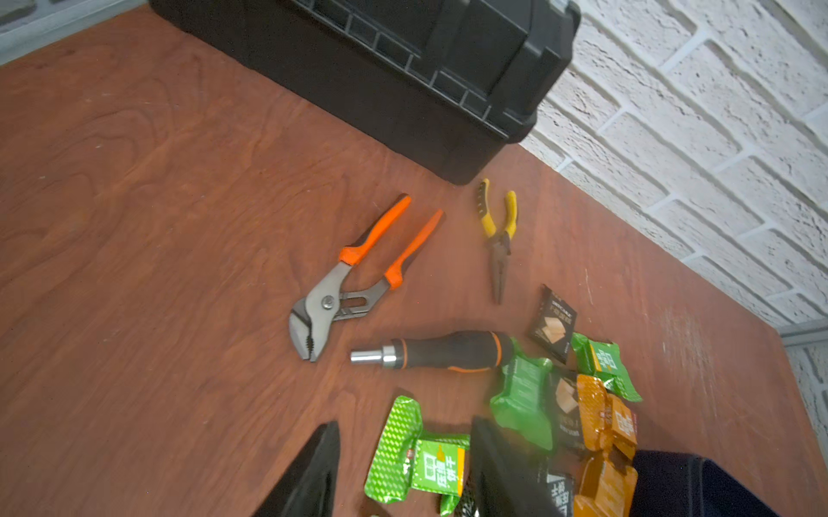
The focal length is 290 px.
- Is the black packet at column 553, row 324 beyond where the jaws end up after a 10 centimeters advance along their pointing direction?
A. No
B. Yes
- B. Yes
- Quick one: fingertip distance to the green packet at column 418, row 458?
A. 15.4 centimeters
B. 1.8 centimeters
C. 3.7 centimeters
D. 7.5 centimeters
- A. 15.4 centimeters
- Could you tell me how far to the left or right the black packet at column 553, row 324 is from the fingers?
A. right by 16.8 centimeters
B. left by 16.8 centimeters
- A. right by 16.8 centimeters
